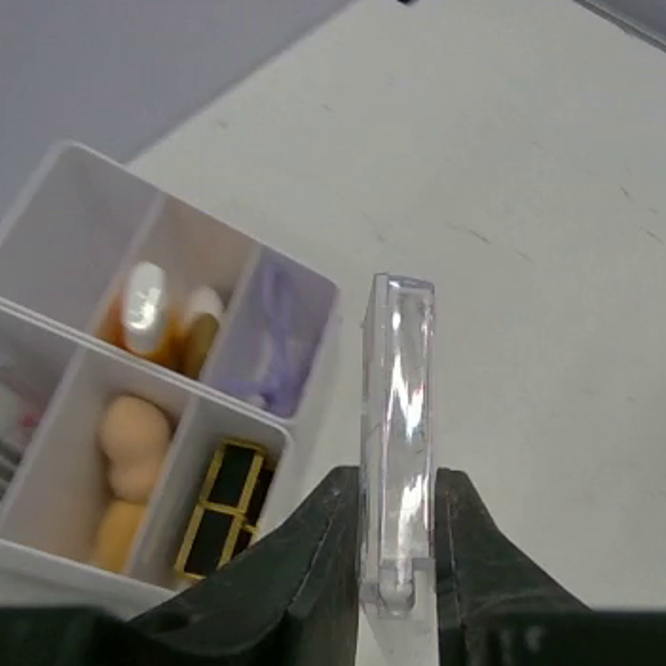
### How long would the white cap located at (145, 300) be if I held it up to a ruler (millimeters)?
close to 41 mm

### I'm trying to tell which is farther from the camera, the partly white box located at (86, 217) or the white cap located at (145, 300).
the partly white box

### How wide should I open the fingers to get around the white cap located at (145, 300) (millimeters)?
Approximately 20 mm.

